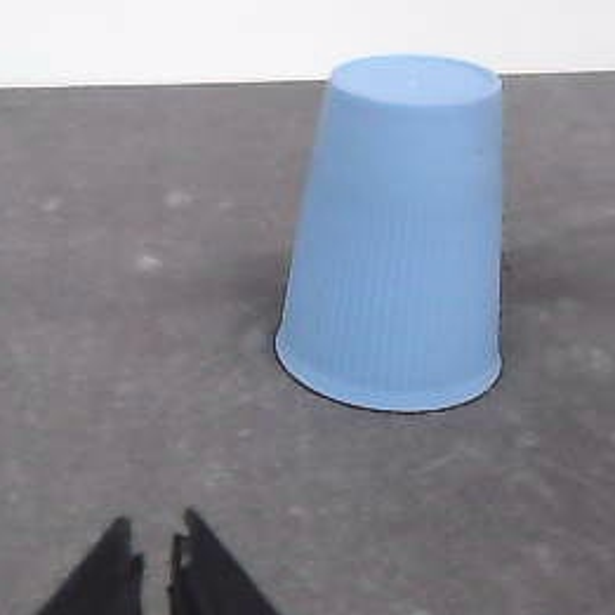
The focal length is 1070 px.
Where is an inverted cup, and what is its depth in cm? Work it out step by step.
Location: (394, 234)
Endpoints: (387, 411), (393, 55)
Apparent size = sqrt((393 - 387)^2 + (411 - 55)^2) = 356 px
Physical size: about 12.6 cm
Distance = focal length * physical size / apparent size = 1070 * 12.6 / 356 = 37.9 cm
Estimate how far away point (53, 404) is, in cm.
38.8
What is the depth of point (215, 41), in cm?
71.6
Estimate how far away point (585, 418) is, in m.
0.376
